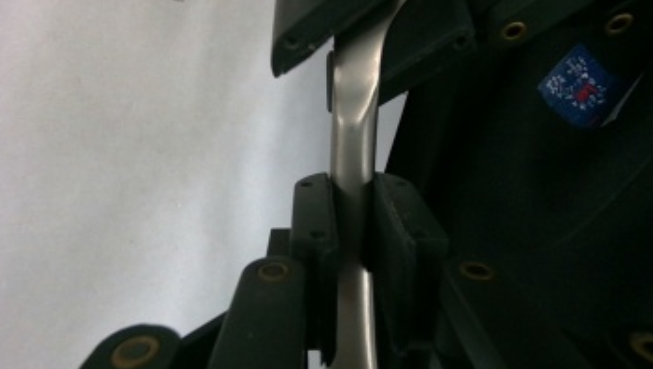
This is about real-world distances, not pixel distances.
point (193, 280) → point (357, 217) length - 9cm.
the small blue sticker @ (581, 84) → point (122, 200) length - 22cm.
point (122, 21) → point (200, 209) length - 7cm.
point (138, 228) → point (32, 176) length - 4cm.
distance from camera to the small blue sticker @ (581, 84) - 21cm.
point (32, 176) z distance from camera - 13cm.
